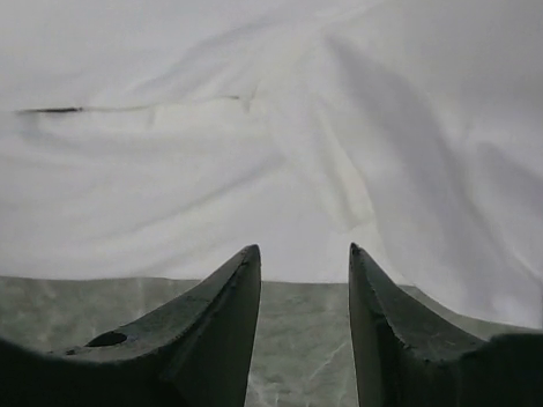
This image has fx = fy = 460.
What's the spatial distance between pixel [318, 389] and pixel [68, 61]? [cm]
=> ~26.7 cm
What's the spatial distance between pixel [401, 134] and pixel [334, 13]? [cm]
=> ~6.9 cm
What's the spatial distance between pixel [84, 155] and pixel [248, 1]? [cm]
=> ~14.5 cm
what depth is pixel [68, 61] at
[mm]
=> ~274 mm
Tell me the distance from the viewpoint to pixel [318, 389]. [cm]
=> ~32.3 cm
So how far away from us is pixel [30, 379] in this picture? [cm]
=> ~4.2 cm
